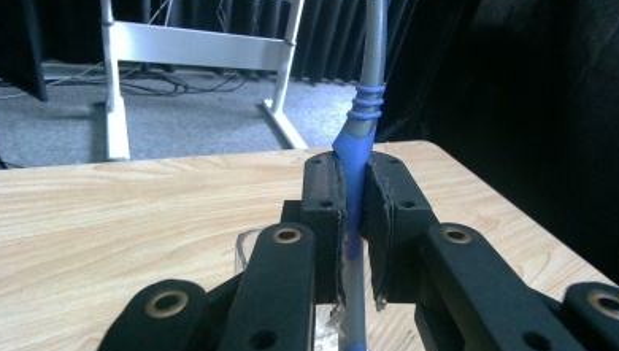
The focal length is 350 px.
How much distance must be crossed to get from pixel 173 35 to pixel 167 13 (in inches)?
16.61

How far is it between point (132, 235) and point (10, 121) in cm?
144.0

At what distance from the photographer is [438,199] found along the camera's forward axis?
0.432 metres

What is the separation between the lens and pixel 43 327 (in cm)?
21.1

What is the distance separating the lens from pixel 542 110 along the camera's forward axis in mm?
1134

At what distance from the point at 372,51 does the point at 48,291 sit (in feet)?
0.841

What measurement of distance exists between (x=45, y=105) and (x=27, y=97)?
0.285ft

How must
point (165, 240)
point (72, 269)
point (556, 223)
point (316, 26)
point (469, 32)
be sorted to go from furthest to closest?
point (316, 26)
point (469, 32)
point (556, 223)
point (165, 240)
point (72, 269)

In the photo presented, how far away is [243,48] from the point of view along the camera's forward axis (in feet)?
4.978

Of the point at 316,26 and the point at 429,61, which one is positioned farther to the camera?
the point at 316,26

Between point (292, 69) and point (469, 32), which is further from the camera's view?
point (292, 69)

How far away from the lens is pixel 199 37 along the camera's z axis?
56.16 inches

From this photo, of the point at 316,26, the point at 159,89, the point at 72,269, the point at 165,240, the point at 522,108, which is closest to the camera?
the point at 72,269

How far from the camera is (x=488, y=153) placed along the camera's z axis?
1.316m

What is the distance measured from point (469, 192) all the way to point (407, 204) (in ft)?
1.404

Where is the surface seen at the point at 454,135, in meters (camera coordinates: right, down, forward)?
(0.620, -0.169, 1.448)

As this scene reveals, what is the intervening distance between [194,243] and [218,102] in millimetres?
1620

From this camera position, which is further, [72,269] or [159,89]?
[159,89]

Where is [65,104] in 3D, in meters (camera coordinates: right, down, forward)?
(-1.031, -0.303, 1.474)

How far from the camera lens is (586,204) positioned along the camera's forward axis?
103.2 centimetres

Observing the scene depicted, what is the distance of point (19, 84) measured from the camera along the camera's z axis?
1.285 m

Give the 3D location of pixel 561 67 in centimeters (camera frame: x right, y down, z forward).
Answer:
(81.0, -34.7, 107.3)

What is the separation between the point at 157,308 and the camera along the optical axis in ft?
0.191
